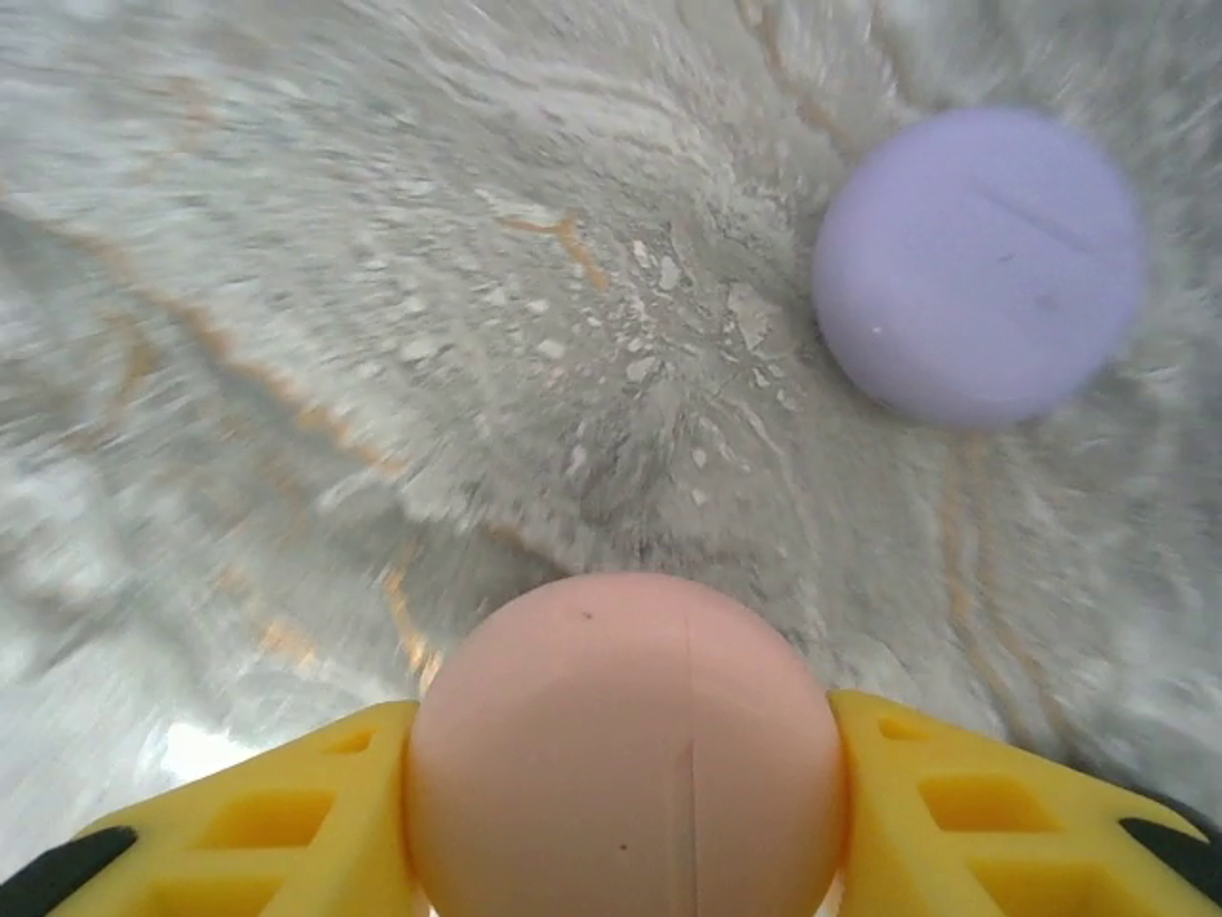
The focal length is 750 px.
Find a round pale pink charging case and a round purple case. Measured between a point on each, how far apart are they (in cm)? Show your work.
Round pale pink charging case: at (629, 744), depth: about 7.3 cm
Round purple case: at (980, 262), depth: about 11.1 cm
Gap in the image plane: about 7.8 cm
Depth gap = 11.1 - 7.3 = 3.8 cm
Total distance = sqrt(gap in the image plane^2 + depth gap^2) = sqrt(7.8^2 + 3.8^2) = 8.7 cm
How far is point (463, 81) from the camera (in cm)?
12.7
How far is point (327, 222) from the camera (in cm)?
12.7
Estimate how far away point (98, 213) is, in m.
0.126
